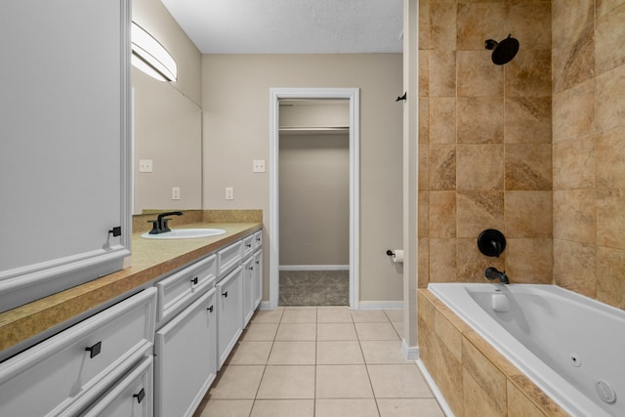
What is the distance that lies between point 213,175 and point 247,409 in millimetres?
1928

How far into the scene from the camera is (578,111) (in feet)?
4.70

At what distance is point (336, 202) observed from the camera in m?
4.15

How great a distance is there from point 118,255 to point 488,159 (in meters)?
1.90

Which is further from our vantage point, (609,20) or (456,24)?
(456,24)

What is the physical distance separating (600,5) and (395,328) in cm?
226

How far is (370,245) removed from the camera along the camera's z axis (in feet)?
8.39

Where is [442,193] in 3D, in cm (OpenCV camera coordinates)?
(80, -9, 167)

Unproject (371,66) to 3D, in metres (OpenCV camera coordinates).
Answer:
(0.56, -1.34, 2.55)

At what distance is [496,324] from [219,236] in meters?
1.41

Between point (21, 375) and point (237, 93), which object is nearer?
point (21, 375)

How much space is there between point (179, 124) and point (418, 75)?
180 centimetres

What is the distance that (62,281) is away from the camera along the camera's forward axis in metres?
0.63

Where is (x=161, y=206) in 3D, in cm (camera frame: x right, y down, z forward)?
(-109, -1, 195)

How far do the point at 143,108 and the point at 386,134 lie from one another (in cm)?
196

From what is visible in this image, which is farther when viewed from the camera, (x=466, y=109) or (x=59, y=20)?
(x=466, y=109)

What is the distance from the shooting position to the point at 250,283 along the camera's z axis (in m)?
2.14

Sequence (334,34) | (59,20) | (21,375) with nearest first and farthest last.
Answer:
(21,375) → (59,20) → (334,34)

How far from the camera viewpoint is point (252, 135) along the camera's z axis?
258cm

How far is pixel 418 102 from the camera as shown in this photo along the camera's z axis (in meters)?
1.66

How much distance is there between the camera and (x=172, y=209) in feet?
6.83

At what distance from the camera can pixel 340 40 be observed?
2.37 m

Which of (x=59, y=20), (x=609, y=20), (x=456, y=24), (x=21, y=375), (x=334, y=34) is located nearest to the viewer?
(x=21, y=375)
